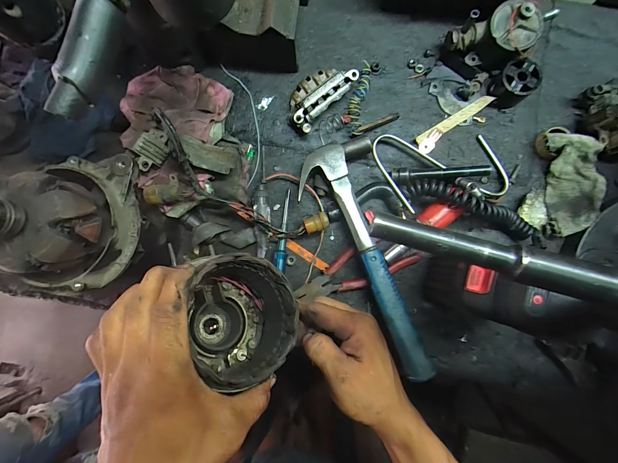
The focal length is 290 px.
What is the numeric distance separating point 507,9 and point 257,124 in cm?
36.9

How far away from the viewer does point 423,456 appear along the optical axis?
9.42 inches

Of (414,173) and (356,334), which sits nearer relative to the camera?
(356,334)

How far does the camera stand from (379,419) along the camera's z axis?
9.39 inches

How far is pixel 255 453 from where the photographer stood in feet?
1.45

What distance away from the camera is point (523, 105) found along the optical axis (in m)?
0.43

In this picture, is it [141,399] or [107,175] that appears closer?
[141,399]

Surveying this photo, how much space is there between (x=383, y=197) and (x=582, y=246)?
266mm

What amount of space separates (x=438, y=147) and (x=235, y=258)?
0.34m

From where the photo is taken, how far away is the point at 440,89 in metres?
0.43

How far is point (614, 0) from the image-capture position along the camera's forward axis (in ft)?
1.42

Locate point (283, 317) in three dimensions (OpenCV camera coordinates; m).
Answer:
(-0.025, 0.084, 0.283)

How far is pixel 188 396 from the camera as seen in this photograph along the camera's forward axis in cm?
18.7

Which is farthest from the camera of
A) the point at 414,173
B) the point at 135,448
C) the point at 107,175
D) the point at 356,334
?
the point at 414,173

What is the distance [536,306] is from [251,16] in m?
0.45

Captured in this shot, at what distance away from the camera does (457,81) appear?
434mm

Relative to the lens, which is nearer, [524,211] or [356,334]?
[356,334]

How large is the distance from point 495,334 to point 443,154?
266 millimetres

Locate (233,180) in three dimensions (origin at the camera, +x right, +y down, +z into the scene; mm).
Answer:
(-107, -72, 411)

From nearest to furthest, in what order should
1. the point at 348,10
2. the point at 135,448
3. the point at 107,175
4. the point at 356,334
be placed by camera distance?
1. the point at 135,448
2. the point at 356,334
3. the point at 107,175
4. the point at 348,10

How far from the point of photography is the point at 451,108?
0.43 metres

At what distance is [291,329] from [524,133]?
0.44 meters

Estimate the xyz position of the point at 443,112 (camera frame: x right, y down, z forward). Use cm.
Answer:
(20.0, -17.7, 43.3)
